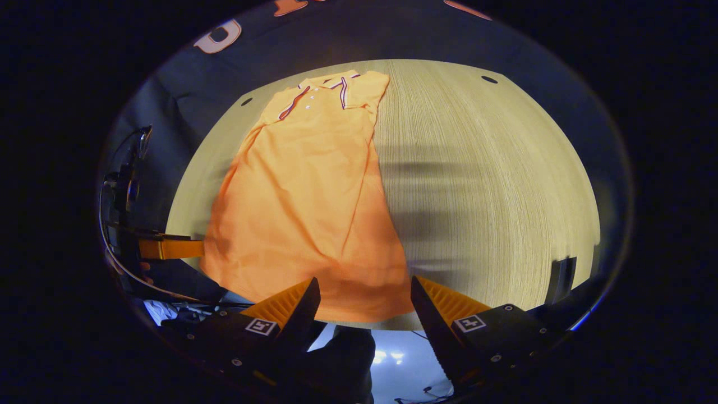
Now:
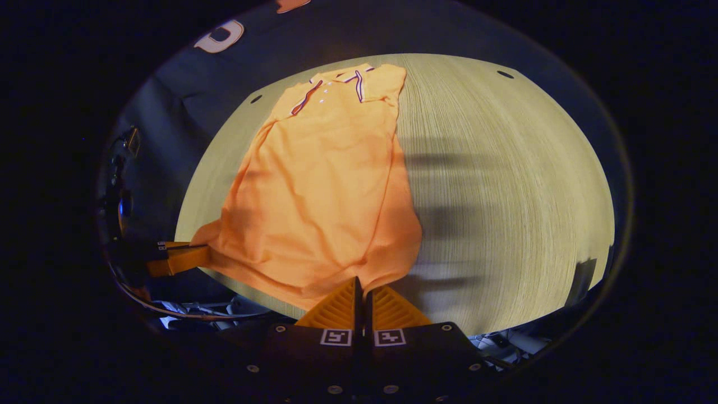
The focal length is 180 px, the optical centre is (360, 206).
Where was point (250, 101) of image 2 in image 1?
[241, 103]
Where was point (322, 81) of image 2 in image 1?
[309, 86]
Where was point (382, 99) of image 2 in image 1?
[363, 106]
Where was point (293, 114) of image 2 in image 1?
[280, 119]
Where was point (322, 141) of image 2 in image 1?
[306, 145]
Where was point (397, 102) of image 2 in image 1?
[376, 110]
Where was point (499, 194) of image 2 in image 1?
[466, 194]
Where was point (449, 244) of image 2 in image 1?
[416, 239]
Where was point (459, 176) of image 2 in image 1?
[428, 178]
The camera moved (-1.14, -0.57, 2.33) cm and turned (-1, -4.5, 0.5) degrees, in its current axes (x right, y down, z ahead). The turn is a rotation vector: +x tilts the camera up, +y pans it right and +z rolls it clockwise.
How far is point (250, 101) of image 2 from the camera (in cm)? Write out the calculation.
Match in image 1: (241, 103)
Lens distortion: too large to triangulate
Depth by eye ≈ 47.8 cm
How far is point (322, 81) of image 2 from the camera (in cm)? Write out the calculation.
Match in image 1: (309, 86)
Lens distortion: too large to triangulate
Depth by eye ≈ 34.3 cm
